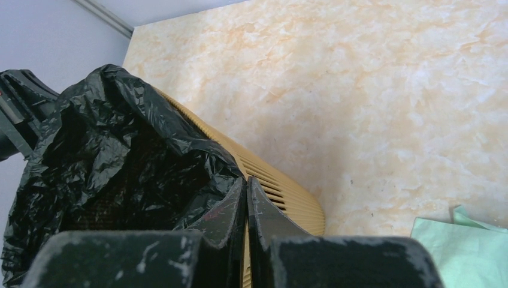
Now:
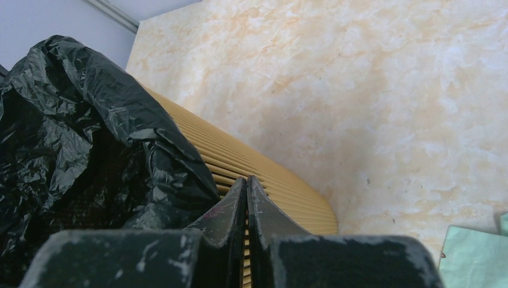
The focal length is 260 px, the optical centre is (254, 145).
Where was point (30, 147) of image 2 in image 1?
[74, 153]
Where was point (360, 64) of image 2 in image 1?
[345, 81]
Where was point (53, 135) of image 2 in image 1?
[93, 142]
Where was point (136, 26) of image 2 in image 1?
[130, 31]
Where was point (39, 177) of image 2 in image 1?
[79, 178]
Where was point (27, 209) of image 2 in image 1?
[59, 206]
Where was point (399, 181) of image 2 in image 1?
[376, 181]
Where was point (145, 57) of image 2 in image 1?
[141, 63]
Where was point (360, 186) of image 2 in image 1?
[345, 186]
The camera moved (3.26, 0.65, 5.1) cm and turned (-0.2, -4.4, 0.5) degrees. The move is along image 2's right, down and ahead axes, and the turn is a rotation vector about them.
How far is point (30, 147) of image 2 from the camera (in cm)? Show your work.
In image 1: (74, 153)
Lens distortion: small
Without the rotation = (74, 153) rotated by (0.2, 4.4, -0.5) degrees = (102, 153)
Shift in x = 102 - 30 = 72 px
Pixels from centre = 102 - 254 = -152 px
Depth = (focal length * move right - pixels from centre * move ahead) / shift = (260 * 3.26 - (-152) * 5.1) / 72 = (847.6 - (-775.2)) / 72 = 1622.8 / 72 = 22.5 cm
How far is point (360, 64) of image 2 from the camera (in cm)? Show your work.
In image 1: (345, 81)
Lens distortion: small
Without the rotation = (345, 81) rotated by (0.2, 4.4, -0.5) degrees = (368, 77)
Shift in y = 77 - 64 = 13 px
Pixels from centre = 77 - 145 = -68 px
Depth = (focal length * move down - pixels from centre * move ahead) / shift = (260 * 0.65 - (-68) * 5.1) / 13 = (169 - (-346.8)) / 13 = 515.8 / 13 = 39.7 cm
